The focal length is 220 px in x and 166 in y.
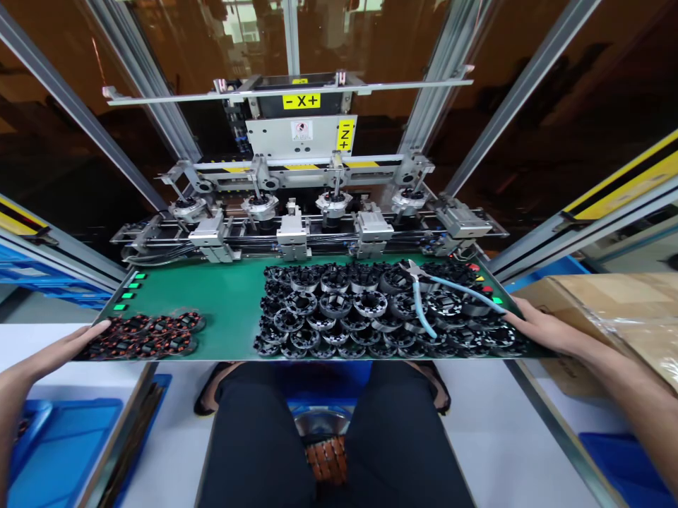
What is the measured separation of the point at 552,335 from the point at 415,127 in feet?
3.51

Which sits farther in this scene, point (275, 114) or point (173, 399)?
point (173, 399)

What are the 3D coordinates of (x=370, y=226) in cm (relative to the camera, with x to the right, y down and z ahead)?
(5.8, -7.6, 47.7)

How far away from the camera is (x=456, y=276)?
0.43 meters

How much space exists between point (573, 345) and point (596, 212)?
0.28 metres

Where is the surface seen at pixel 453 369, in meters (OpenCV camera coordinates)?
(0.437, 0.610, 0.980)

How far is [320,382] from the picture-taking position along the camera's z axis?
995mm

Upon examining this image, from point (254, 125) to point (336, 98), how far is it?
19.5 cm

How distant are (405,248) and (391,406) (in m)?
0.48

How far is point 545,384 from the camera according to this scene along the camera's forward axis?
0.54 m

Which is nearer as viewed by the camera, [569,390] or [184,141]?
[569,390]

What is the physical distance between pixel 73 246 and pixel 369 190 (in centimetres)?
102.0

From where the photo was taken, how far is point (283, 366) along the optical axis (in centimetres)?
104.5

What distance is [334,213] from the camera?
0.56 m

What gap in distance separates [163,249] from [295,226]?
426 mm

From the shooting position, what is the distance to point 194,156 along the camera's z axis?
94.5 centimetres

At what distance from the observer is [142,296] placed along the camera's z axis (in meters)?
0.48

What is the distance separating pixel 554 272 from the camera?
1251 millimetres

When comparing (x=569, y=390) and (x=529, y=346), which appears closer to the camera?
(x=529, y=346)

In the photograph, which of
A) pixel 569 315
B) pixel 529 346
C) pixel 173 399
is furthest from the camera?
pixel 173 399

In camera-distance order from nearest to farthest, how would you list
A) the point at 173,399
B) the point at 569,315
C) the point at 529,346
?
the point at 529,346
the point at 569,315
the point at 173,399

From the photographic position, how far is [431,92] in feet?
3.00

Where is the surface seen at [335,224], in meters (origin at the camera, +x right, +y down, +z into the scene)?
(-0.015, -0.107, 0.619)
